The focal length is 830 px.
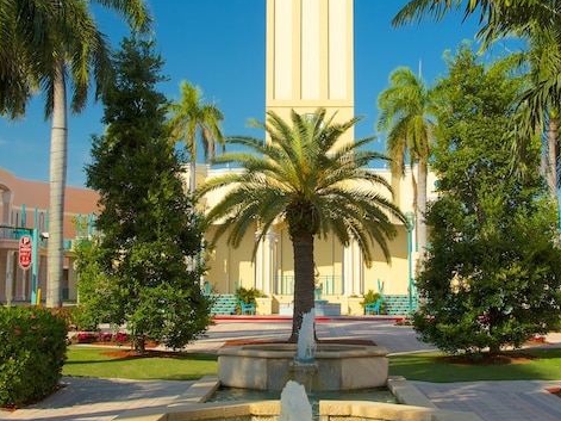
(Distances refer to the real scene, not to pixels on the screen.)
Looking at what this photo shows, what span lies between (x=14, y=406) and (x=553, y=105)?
34.1 feet

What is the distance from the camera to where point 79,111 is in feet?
92.3

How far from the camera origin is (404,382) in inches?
479

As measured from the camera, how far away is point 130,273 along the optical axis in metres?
19.7

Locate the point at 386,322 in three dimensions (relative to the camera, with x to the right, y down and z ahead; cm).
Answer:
(500, 526, 3935)

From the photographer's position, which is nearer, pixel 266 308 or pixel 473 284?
pixel 473 284

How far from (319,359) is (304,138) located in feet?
35.5

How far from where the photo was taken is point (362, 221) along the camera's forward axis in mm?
24003

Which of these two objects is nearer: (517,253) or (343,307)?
(517,253)

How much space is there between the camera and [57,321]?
14.6 meters

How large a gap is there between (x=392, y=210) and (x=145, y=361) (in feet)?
29.9

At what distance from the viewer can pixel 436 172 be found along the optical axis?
21007mm

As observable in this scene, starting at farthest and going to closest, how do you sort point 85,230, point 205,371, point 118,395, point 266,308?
point 266,308
point 85,230
point 205,371
point 118,395

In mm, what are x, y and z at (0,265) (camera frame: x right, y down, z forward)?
(-20531, 4004, 61644)

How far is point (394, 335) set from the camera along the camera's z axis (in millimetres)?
29724

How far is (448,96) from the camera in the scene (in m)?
21.1

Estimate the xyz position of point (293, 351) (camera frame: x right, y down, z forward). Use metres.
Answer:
(0.23, 2.40, 14.35)

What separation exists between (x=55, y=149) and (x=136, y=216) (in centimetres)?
798

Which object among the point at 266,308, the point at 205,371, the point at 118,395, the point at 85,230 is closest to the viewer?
the point at 118,395

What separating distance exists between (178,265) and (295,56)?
1239 inches

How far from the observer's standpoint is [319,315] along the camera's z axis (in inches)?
1712

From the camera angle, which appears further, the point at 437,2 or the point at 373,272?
the point at 373,272

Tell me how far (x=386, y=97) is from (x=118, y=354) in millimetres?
22763
